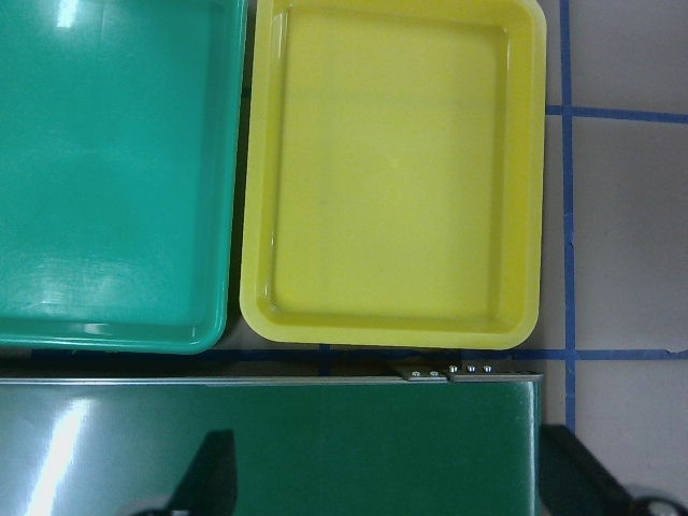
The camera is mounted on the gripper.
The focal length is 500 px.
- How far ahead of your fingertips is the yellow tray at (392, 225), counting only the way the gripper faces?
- 311mm forward.
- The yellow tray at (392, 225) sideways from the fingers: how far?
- Probably 30mm right.
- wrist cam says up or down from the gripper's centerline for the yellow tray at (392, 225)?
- Needs to go up.
